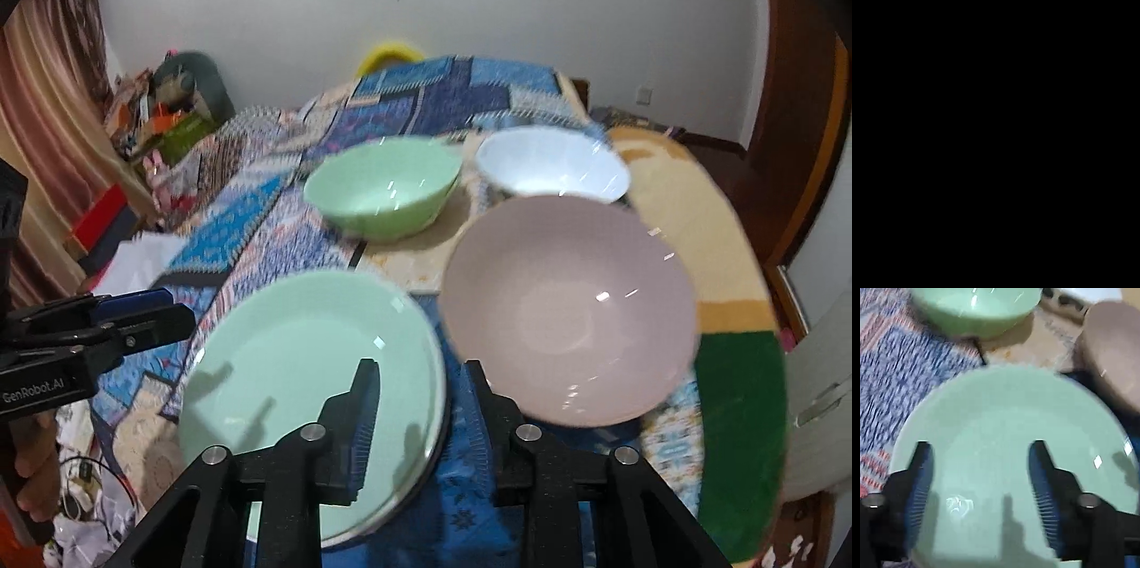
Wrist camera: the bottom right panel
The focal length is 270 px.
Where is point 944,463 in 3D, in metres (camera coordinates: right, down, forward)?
(-0.040, 0.026, 0.194)

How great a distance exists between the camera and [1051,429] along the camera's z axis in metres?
0.227

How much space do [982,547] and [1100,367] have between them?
17.4 cm

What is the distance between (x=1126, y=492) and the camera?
0.207 m

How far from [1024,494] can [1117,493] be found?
78mm

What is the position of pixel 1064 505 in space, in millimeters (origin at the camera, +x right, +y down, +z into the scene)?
(20, 25, 84)

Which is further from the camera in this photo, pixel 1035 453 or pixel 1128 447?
pixel 1128 447

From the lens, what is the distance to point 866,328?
0.804ft

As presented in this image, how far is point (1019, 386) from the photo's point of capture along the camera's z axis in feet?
0.743

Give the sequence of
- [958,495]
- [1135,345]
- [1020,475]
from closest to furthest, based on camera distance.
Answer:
[958,495]
[1020,475]
[1135,345]

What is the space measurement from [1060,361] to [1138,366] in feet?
0.396

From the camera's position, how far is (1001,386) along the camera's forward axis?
8.75 inches

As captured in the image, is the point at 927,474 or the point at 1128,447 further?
the point at 1128,447

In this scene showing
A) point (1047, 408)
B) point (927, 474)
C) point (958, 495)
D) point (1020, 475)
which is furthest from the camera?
point (1047, 408)

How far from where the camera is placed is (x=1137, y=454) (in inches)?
9.73

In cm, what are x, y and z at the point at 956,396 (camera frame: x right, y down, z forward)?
(-3.4, -2.4, 20.7)

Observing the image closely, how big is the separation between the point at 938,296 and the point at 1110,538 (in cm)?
29.4

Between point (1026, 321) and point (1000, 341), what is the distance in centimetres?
5.6

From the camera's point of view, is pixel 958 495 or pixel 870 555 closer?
pixel 870 555

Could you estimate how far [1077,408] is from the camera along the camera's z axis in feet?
0.761

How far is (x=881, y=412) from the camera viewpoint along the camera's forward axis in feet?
0.686

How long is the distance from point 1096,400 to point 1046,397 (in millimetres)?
47

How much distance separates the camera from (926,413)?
0.194m
